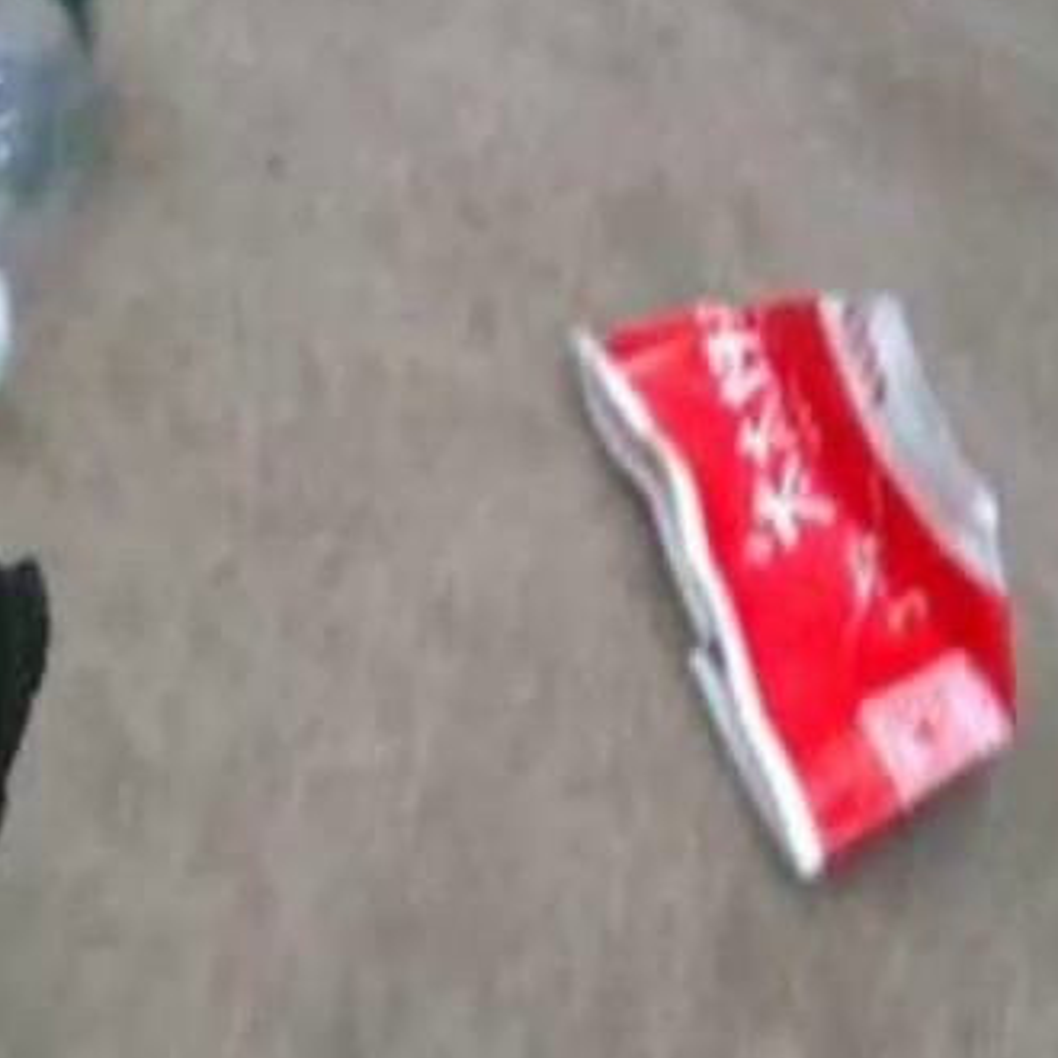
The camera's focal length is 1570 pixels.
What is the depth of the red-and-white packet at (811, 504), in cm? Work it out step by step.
Physical size ≈ 14.2 cm
Edge pixels: (733, 305), (927, 797)
Size in the image = sqrt((927 - 733)^2 + (797 - 305)^2) = 529 px
Distance from the camera = focal length * physical size / size in the image = 1570 * 14.2 / 529 = 42.1 cm
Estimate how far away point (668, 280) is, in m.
0.543
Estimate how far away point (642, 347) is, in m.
0.481
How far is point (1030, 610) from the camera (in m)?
0.498
